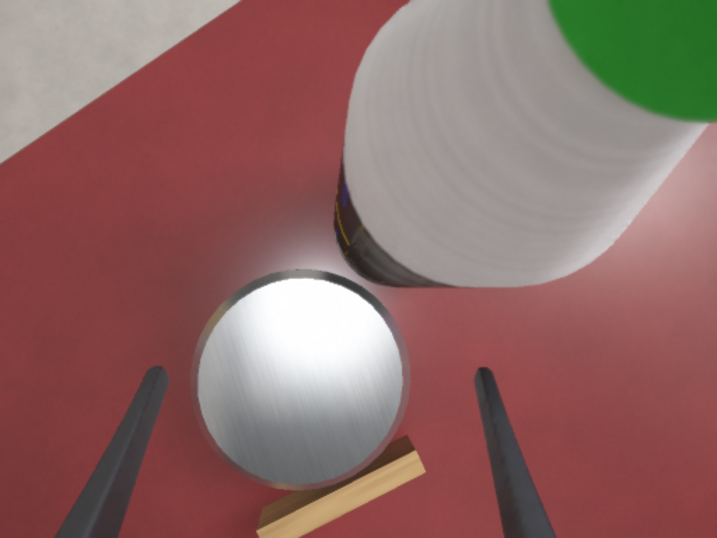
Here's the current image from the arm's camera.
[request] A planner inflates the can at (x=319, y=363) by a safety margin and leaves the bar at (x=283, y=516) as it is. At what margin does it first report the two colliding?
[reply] 0.7 centimeters.
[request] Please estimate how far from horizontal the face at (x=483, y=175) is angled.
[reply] 64 deg.
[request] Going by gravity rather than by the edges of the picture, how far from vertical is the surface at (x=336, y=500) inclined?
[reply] 89 deg.
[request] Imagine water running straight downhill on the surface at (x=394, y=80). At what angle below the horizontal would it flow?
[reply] 64 deg.
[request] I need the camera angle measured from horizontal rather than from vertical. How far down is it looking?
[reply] 85 deg.
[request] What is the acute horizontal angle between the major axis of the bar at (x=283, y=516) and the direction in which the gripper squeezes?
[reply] 25 deg.
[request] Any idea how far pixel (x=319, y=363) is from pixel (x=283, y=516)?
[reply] 6.9 centimeters.
